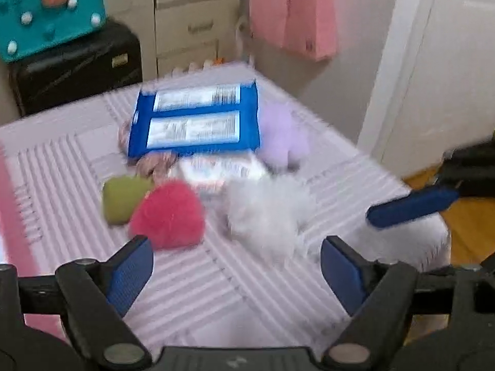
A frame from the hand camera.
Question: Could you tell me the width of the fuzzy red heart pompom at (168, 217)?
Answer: 6.1 cm

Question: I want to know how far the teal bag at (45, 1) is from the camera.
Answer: 76.7 cm

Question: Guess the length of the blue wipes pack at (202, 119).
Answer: 12.8 cm

